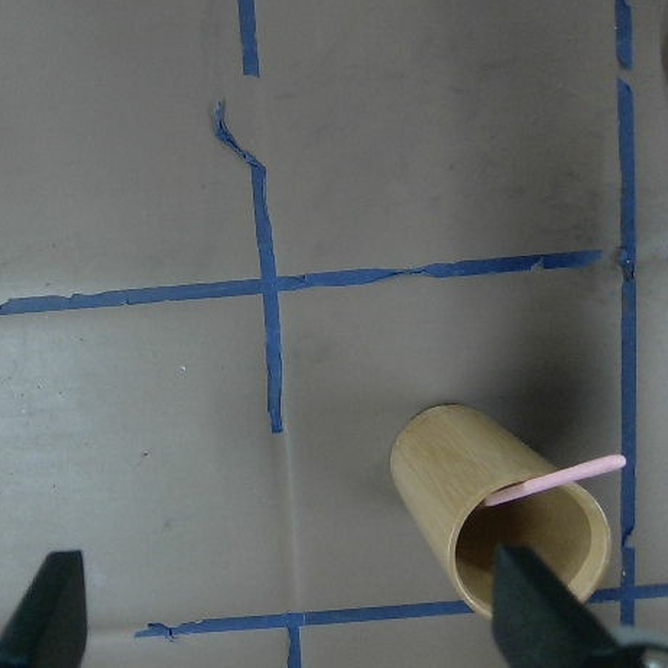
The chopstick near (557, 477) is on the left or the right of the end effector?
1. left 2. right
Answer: 2
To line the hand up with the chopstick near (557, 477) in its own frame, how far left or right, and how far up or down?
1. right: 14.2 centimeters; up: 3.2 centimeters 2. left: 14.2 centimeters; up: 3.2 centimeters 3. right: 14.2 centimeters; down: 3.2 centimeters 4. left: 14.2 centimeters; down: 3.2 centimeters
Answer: 3
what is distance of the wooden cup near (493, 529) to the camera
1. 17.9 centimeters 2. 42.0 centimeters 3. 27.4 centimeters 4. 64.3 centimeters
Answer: 2
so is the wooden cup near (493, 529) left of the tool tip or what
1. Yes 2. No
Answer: 2
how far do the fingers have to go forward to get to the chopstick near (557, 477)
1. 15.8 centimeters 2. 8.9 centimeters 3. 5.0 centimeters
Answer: 1
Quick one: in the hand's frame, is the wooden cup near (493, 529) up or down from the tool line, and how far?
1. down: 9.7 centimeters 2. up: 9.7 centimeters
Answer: 1
